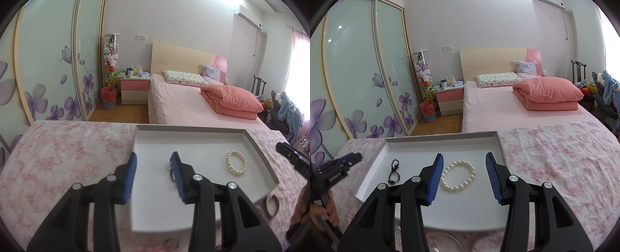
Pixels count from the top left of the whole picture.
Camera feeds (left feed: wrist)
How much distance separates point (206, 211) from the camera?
0.046 meters

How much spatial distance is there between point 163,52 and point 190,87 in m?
0.774

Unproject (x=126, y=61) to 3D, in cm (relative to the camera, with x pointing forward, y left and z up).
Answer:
(181.3, 48.5, 113.3)

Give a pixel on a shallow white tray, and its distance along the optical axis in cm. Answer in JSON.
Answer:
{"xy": [194, 133], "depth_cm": 28.3}

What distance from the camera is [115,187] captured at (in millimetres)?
71

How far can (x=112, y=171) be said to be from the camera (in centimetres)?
19.8

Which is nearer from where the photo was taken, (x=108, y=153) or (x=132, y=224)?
(x=132, y=224)

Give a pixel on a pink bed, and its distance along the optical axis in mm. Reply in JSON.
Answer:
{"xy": [184, 101], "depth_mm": 1216}

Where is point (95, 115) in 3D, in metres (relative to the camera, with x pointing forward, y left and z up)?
(1.617, 0.886, 0.160)

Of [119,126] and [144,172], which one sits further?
[119,126]

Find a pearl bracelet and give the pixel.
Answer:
[235,163]

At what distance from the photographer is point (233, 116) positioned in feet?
3.558

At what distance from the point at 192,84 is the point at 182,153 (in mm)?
1615

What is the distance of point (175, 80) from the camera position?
62.72 inches

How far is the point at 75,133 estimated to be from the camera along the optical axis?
264 mm

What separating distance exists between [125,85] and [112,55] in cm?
53.2

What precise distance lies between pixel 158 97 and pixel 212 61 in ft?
4.934

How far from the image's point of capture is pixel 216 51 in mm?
1744

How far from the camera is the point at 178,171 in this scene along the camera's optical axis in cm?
9.1

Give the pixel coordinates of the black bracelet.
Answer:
(171,171)

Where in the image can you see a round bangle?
[272, 206]

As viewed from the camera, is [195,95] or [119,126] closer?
[119,126]
